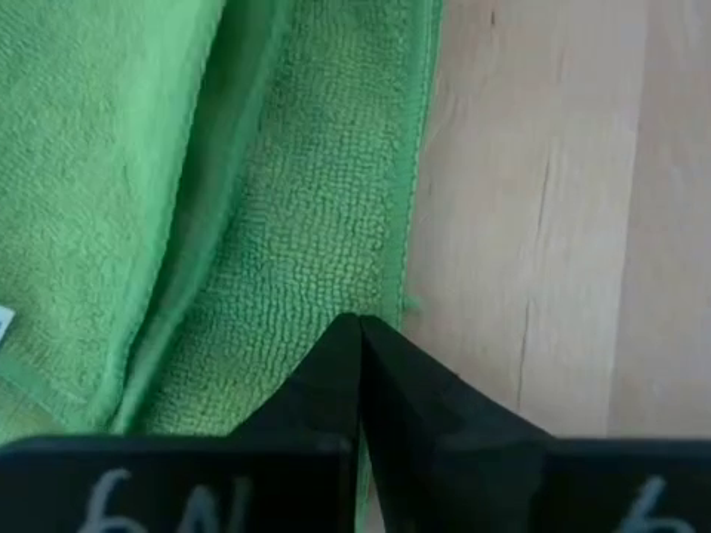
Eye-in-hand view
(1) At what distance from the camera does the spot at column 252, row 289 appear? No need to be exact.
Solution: 11 centimetres
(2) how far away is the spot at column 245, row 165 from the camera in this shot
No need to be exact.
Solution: 11 centimetres
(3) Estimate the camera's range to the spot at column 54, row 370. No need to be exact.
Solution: 11 centimetres
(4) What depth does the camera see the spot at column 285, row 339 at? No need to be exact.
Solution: 11 centimetres
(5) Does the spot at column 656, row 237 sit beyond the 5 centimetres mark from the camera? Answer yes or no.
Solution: yes
